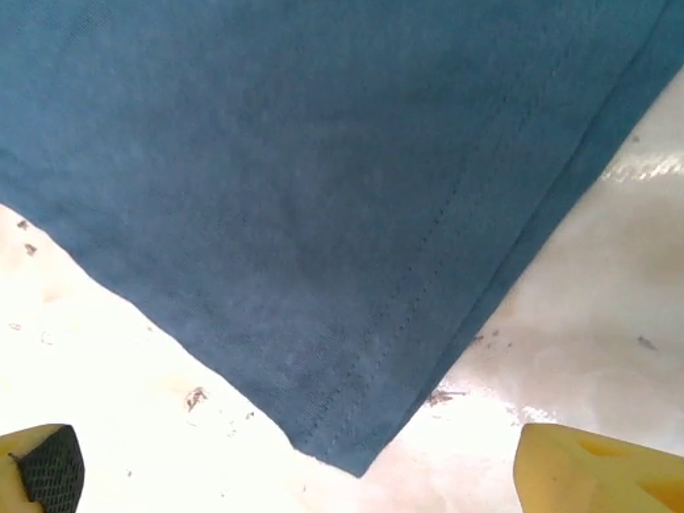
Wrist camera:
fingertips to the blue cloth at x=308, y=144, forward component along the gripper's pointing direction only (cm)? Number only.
6.3
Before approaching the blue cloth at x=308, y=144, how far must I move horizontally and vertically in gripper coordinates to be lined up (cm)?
right 0.3; up 4.0
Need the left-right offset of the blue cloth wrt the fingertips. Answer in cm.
right 0.3
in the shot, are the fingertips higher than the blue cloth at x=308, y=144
no
